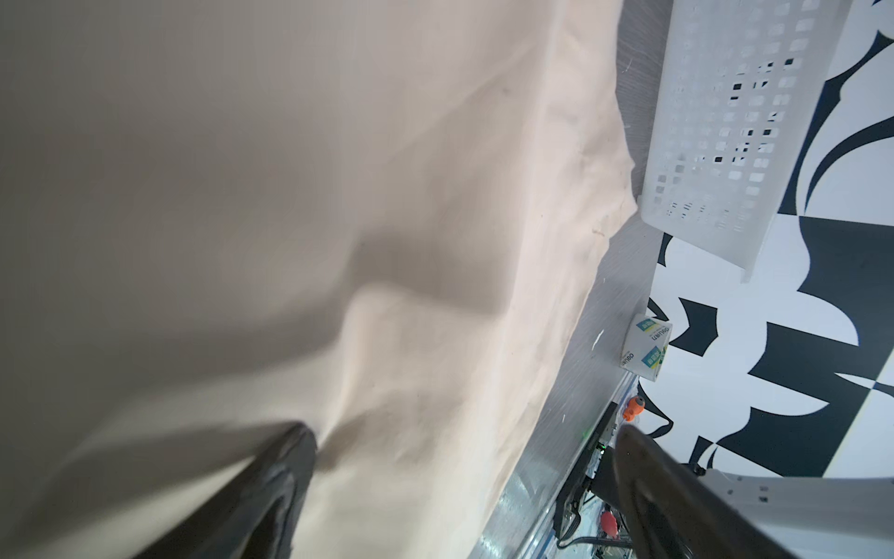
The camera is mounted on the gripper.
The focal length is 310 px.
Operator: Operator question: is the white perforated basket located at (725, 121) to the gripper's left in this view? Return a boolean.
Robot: False
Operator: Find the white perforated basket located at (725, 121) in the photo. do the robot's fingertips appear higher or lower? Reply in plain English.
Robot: In the photo, the robot's fingertips appear lower than the white perforated basket located at (725, 121).
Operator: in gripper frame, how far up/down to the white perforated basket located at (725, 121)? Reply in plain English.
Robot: The up/down offset of the white perforated basket located at (725, 121) from the tool axis, in the gripper frame, is 74 millimeters up.
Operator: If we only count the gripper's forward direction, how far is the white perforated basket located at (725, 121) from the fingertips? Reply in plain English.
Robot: Along the gripper's pointing direction, the white perforated basket located at (725, 121) lies ahead of the fingertips by 204 millimeters.
